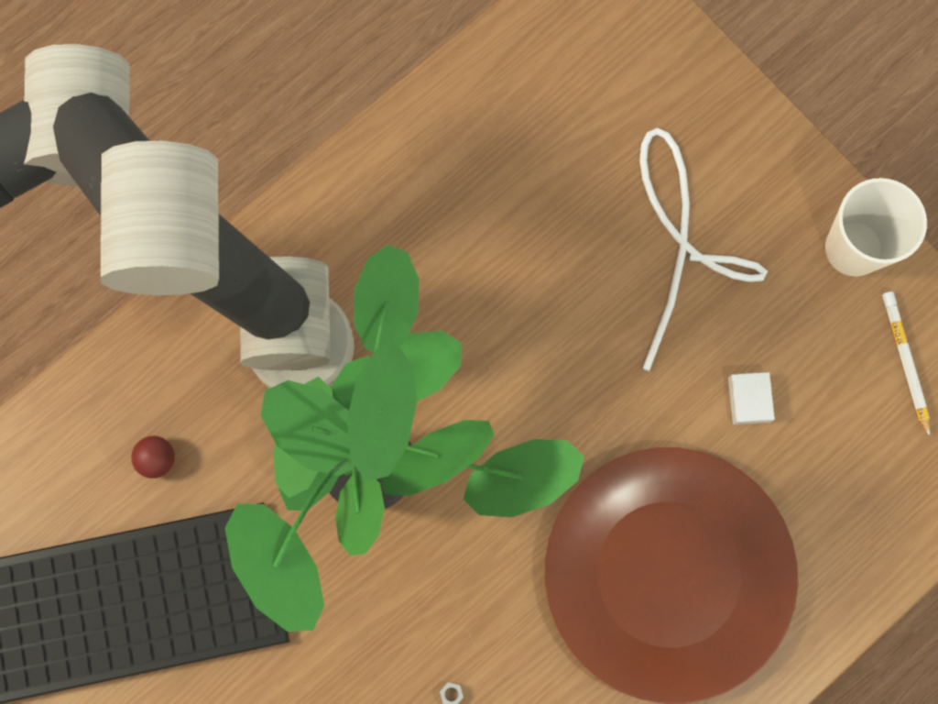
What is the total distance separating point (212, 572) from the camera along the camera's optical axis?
4.206ft

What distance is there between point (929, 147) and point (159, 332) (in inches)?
55.61

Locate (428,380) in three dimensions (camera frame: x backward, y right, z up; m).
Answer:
(-1.187, -0.035, -0.024)

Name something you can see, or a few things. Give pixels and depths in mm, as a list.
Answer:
- ball (153, 456): 1280 mm
- pencil (907, 359): 1335 mm

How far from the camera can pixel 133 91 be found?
7.403ft

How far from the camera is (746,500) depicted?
4.276 feet

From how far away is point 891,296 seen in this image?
134.6 cm

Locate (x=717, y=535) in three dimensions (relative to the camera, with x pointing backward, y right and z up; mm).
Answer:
(-1306, 232, -171)

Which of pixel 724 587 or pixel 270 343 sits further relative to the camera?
pixel 724 587

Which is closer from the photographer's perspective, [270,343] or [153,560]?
[270,343]

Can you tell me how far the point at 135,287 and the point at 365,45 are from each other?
1.423 m

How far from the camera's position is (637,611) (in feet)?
4.237

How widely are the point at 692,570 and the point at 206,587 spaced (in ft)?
1.470

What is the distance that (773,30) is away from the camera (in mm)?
2288

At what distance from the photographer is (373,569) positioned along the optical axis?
1301mm

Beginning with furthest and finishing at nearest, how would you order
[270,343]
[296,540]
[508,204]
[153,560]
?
[508,204], [153,560], [270,343], [296,540]

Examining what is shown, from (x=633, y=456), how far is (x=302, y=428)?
37.1cm

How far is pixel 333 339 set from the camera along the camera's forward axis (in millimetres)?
1308
